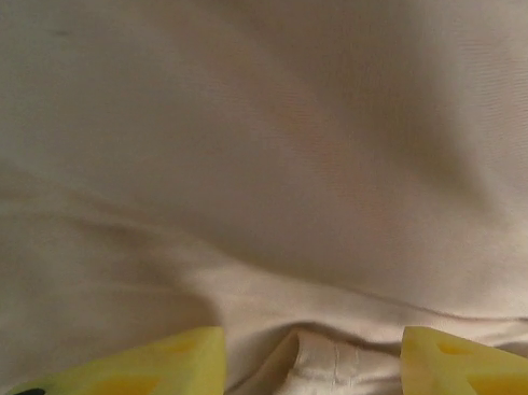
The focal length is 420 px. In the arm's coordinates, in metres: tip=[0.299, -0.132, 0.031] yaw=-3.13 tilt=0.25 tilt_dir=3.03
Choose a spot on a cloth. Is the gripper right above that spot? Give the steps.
Cloth: pixel (302, 147)
Where the gripper would land: (297, 302)
Error right in the image ~ 0.001 m
Error up in the image ~ 0.042 m
Image right, in the arm's axes = (cos(yaw), sin(yaw)) = (cos(-3.13), sin(-3.13)) = (-1.000, -0.012)
Image up, in the arm's axes = (-sin(yaw), cos(yaw)) = (0.012, -1.000)
Move = error right * image right + error up * image up = 0.001 * (-1.000, -0.012) + 0.042 * (0.012, -1.000) = (0.000, -0.042) m
Goal = tip + move = (0.299, -0.132) + (0.000, -0.042) = (0.299, -0.174) m
Distance to move = sqrt(0.000**2 + (-0.042)**2) = 0.042 m
Lined up (within 0.02 m)? 0.042 >= 0.02, so no
